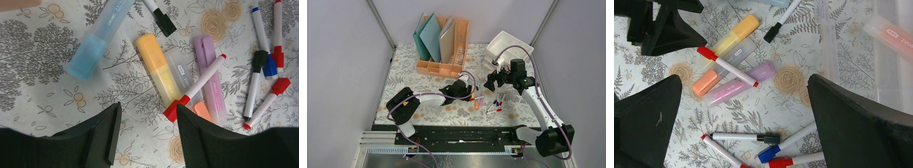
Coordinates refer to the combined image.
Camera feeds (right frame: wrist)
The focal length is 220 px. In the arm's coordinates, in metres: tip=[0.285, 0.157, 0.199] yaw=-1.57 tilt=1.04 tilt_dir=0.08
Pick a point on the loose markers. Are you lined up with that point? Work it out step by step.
Loose markers: at (769, 137)
Going straight down, the gripper lands at: (764, 83)
Error right in the image ≈ 0.006 m
Error up in the image ≈ -0.077 m
Image right, in the arm's axes = (cos(yaw), sin(yaw)) = (cos(-1.57), sin(-1.57)) = (0.001, -1.000)
Image up, in the arm's axes = (-sin(yaw), cos(yaw)) = (1.000, 0.001)
Move = error right × image right + error up × image up = 0.006 × (0.001, -1.000) + (-0.077) × (1.000, 0.001) = (-0.077, -0.006) m
Goal = tip + move = (0.285, 0.157) + (-0.077, -0.006) = (0.208, 0.151) m
Distance to move = √((-0.077)² + (-0.006)²) = 0.077 m
Lined up (within 0.02 m)? 0.077 ≥ 0.02, so no
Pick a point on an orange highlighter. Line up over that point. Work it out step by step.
Orange highlighter: at (901, 42)
Going straight down, the gripper lands at: (764, 83)
Error right in the image ≈ 0.155 m
Error up in the image ≈ 0.042 m
Image right, in the arm's axes = (cos(yaw), sin(yaw)) = (cos(-1.57), sin(-1.57)) = (0.001, -1.000)
Image up, in the arm's axes = (-sin(yaw), cos(yaw)) = (1.000, 0.001)
Move = error right × image right + error up × image up = 0.155 × (0.001, -1.000) + 0.042 × (1.000, 0.001) = (0.042, -0.155) m
Goal = tip + move = (0.285, 0.157) + (0.042, -0.155) = (0.327, 0.002) m
Distance to move = √(0.042² + (-0.155)²) = 0.161 m
Already lined up (within 0.02 m)? 0.161 ≥ 0.02, so no
